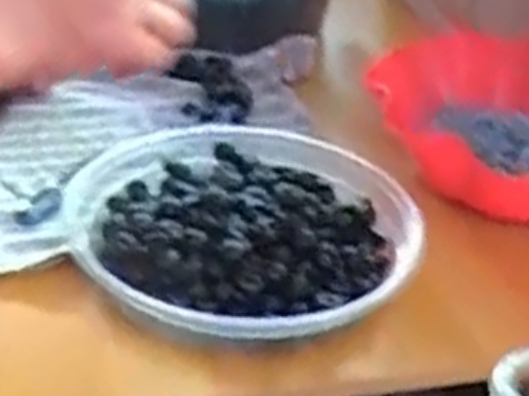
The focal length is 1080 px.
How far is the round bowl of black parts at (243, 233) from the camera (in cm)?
63.3
